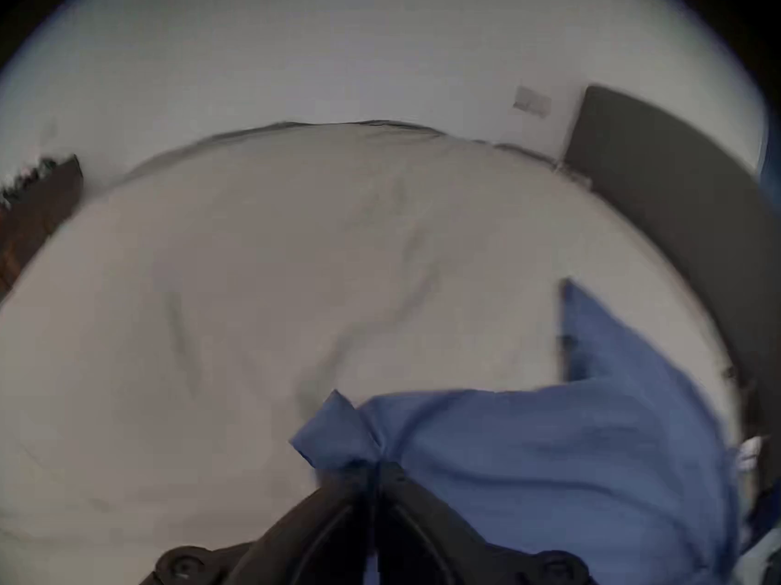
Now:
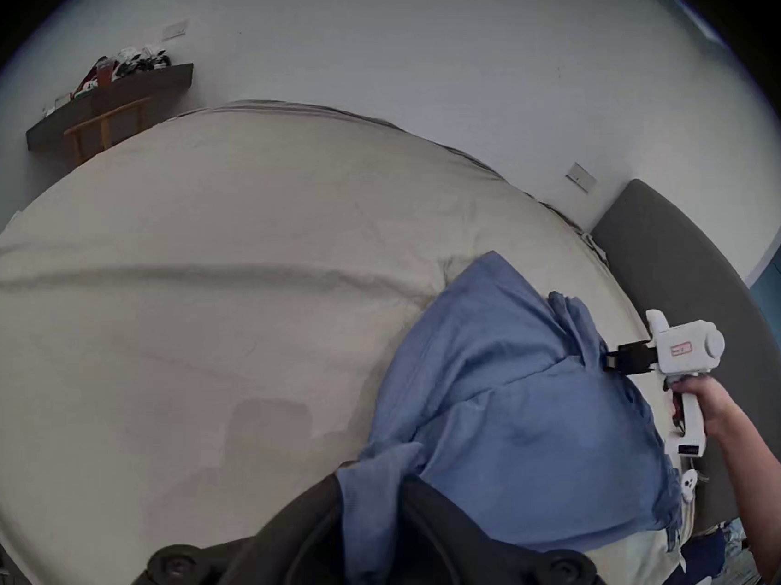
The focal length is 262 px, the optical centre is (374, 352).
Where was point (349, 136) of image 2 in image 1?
[223, 158]
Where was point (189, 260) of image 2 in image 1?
out of view
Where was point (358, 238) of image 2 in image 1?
[151, 393]
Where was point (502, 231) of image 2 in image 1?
[460, 204]
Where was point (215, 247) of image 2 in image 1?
out of view
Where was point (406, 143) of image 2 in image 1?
[305, 134]
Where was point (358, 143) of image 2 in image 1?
[230, 162]
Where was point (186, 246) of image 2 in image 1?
out of view
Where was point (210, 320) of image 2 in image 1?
out of view
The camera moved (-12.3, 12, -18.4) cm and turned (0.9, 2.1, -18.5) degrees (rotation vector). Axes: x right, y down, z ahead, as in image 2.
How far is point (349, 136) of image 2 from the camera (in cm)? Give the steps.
Match in image 1: (223, 158)
Lens distortion: too large to triangulate
Depth ≈ 59.2 cm
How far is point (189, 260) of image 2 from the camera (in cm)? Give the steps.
Match in image 1: out of view, so can't triangulate
Depth ≈ 20.7 cm
